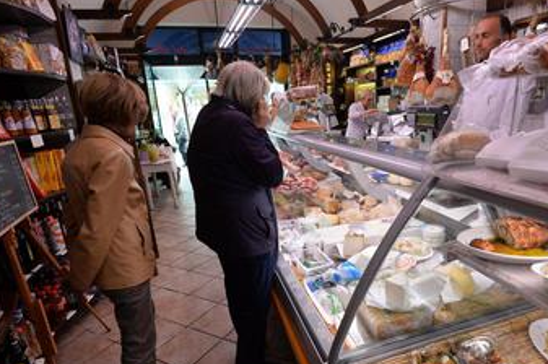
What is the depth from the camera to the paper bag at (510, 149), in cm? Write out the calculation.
Edges: (476, 163), (545, 130)
Real size across the line of sight ≈ 17.8 cm
Apparent size = √((545 - 476)² + (163 - 130)²) = 76 px
Focal length ≈ 380 px
Depth = focal length × real size / apparent size = 380 × 17.8 / 76 = 89.0 cm
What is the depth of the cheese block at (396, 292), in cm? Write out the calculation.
Edges: (395, 274), (398, 310)
Real size across the line of sight ≈ 15.4 cm
Apparent size = √((398 - 395)² + (310 - 274)²) = 36 px
Depth = focal length × real size / apparent size = 380 × 15.4 / 36 = 162.6 cm
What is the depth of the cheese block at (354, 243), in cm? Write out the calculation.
Edges: (349, 231), (349, 257)
Real size across the line of sight ≈ 15.5 cm
Apparent size = 257 - 231 = 26 px
Depth = focal length × real size / apparent size = 380 × 15.5 / 26 = 226.5 cm
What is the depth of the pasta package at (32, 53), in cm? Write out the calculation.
Edges: (22, 39), (37, 71)
Real size across the line of sight ≈ 25.9 cm
Apparent size = √((37 - 22)² + (71 - 39)²) = 35 px
Depth = focal length × real size / apparent size = 380 × 25.9 / 35 = 281.2 cm
